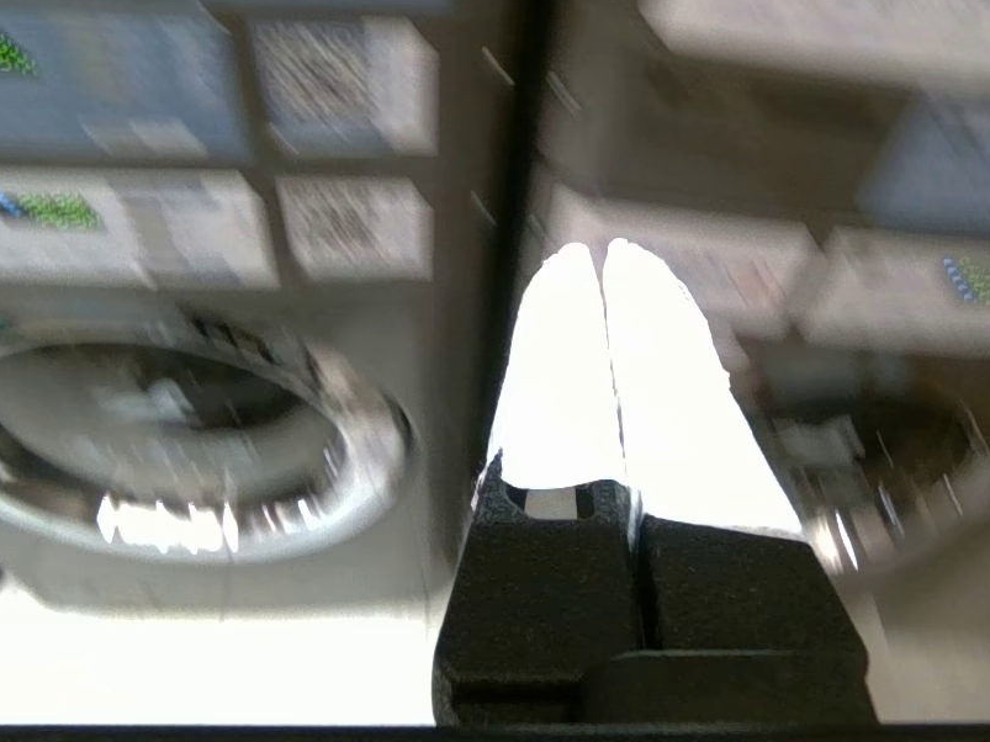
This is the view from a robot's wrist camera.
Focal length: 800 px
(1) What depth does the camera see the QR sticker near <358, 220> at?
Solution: approximately 61.6 cm
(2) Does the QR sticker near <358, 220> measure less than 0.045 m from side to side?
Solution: no
